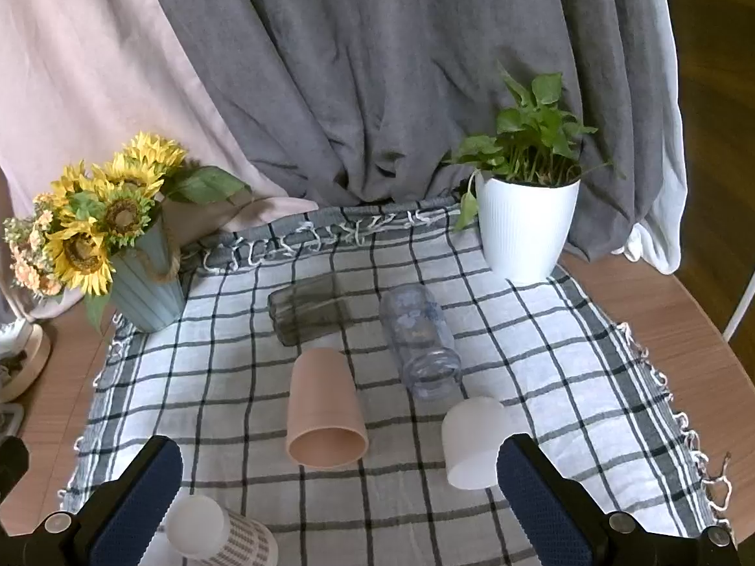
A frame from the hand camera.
which way does the white patterned paper cup located at (223, 541) move in the image to get to the white potted plant, up or down? Answer: up
Would the robot find the pink cup located at (325, 408) too wide for its fingers, which open to 200 millimetres? (yes/no) Answer: no
What 3D move in camera directions (left/right, up/down, forward/back) takes the white patterned paper cup located at (223, 541) to the position of the pink cup located at (325, 408)? Answer in mm. Answer: 72 right; 84 up; 96 forward
Moving the white potted plant toward the white patterned paper cup located at (223, 541): is that a move to the left or to the right in this view? Answer: left
one word, left or right: which side of the white patterned paper cup located at (223, 541) is the checked cloth located at (379, 528) on in the picture? Answer: right
Judging by depth from the camera, is the white potted plant farther or closer than the white patterned paper cup located at (223, 541)? Answer: farther
